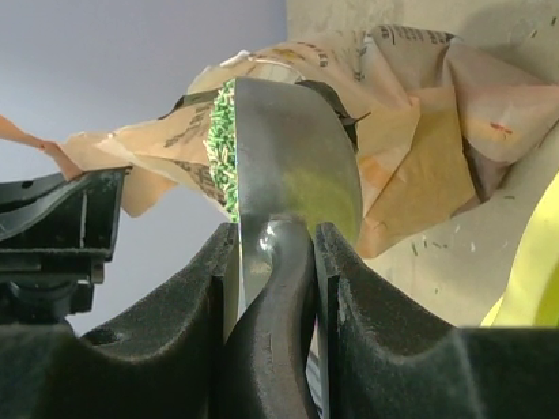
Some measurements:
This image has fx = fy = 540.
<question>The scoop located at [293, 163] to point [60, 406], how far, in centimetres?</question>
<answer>About 12.7 centimetres.</answer>
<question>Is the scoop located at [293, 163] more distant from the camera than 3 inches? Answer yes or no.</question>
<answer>yes</answer>
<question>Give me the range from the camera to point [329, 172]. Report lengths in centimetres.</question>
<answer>The camera is 16.7 centimetres from point [329, 172].</answer>
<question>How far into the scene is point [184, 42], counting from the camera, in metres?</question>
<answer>Estimated at 0.825 metres.</answer>
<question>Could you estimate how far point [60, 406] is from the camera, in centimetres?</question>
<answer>It's about 3.8 centimetres away.</answer>
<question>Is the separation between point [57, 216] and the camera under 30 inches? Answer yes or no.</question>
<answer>yes</answer>
